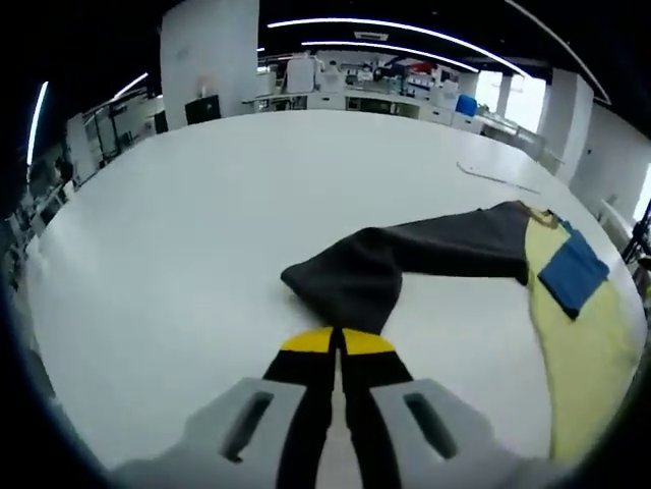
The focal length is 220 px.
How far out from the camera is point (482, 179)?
369mm

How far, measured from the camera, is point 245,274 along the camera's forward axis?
0.182m

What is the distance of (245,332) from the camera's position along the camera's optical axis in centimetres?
14.1

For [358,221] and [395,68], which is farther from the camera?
[395,68]

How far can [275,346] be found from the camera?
0.135m

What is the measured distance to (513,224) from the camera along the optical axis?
246 mm

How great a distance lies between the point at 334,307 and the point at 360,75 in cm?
635.4

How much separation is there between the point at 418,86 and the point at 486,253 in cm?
636.4

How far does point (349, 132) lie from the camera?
0.536m

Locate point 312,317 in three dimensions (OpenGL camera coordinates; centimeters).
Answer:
(-1.7, -5.8, -15.5)

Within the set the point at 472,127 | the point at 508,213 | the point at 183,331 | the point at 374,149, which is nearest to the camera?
the point at 183,331

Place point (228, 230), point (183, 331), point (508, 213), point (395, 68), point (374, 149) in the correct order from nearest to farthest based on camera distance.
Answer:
point (183, 331), point (228, 230), point (508, 213), point (374, 149), point (395, 68)

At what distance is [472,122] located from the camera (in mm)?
1804

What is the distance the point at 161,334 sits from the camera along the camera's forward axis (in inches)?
4.96

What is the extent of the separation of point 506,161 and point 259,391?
83.5 centimetres

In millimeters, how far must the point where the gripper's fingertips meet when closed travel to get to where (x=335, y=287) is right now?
29

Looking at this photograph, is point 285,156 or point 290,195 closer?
point 290,195

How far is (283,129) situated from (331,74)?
6.045 ft

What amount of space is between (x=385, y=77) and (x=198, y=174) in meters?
6.361

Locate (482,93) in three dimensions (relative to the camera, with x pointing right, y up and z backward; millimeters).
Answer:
(4337, 4311, -4033)

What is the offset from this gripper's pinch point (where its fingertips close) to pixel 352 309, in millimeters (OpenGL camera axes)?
(14, 5, -13)

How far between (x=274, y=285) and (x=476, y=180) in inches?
16.56

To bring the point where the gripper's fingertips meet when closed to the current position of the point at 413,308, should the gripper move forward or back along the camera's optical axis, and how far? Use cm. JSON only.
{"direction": "forward", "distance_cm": 3.6}

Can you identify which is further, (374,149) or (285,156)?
(374,149)

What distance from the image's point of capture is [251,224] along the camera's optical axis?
0.235 meters

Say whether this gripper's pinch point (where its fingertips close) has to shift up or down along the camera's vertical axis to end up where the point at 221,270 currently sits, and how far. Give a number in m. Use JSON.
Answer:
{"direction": "up", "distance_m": 0.022}

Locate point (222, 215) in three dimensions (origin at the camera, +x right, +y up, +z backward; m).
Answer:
(-0.145, 0.032, -0.248)
